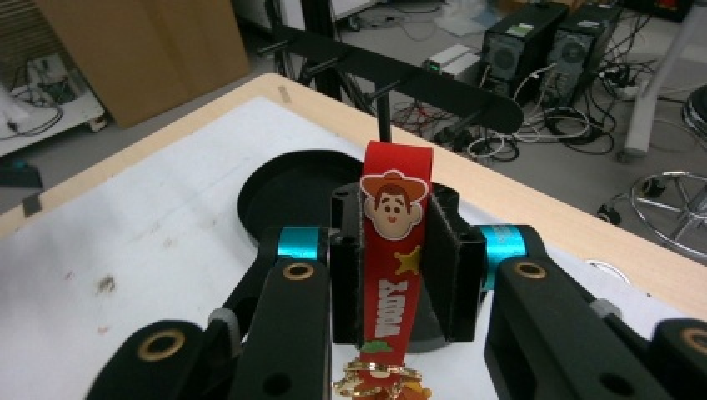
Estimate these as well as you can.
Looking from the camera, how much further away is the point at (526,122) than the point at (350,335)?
55.7 in.
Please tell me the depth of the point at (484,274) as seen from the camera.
3.1 in.
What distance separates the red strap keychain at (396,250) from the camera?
4.2 in.
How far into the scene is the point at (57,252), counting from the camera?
16.8 in.
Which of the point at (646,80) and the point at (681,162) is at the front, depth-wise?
The point at (681,162).
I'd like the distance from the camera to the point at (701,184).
44.7 in.
